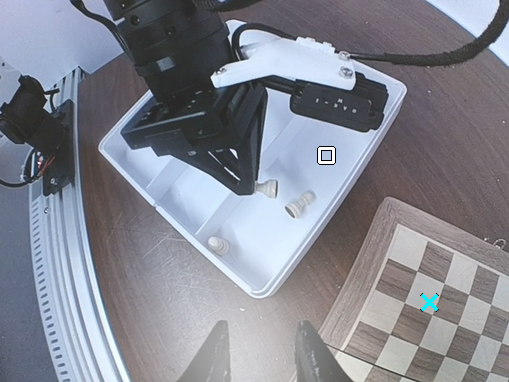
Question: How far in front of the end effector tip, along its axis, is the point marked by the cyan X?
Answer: 70 mm along the approach axis.

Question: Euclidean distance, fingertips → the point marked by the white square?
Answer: Around 221 mm, I'd say.

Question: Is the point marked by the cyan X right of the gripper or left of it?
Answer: I'd say right.

